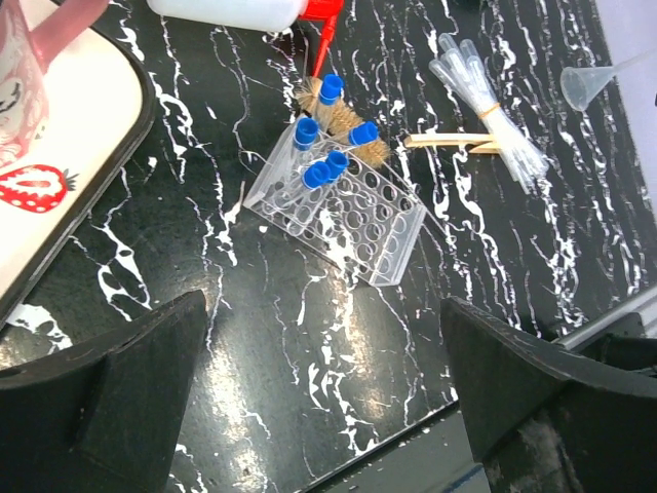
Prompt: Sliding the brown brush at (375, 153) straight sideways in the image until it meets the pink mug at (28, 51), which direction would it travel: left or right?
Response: left

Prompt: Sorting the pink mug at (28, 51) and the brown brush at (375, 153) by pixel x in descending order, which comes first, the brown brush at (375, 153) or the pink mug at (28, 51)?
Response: the brown brush

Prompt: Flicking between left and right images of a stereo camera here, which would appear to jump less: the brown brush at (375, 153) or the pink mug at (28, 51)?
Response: the brown brush

